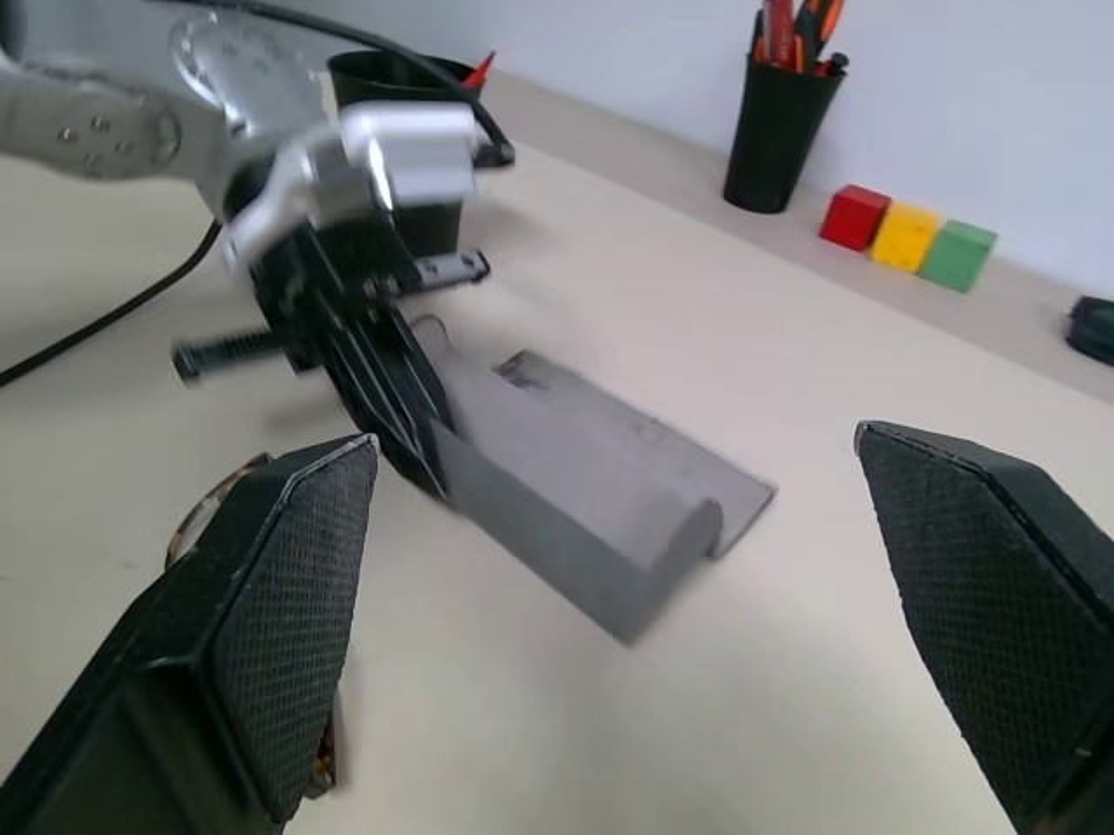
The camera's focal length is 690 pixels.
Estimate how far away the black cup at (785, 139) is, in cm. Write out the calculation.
True span ≈ 6.3 cm
Edges: (737, 130), (812, 145)
Span in the image = √((812 - 737)² + (145 - 130)²) = 76 px
Depth = focal length · true span / span in the image = 690 · 6.3 / 76 = 57.2 cm
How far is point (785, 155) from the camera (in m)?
0.570
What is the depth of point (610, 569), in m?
0.226
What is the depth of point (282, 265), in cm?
24.6
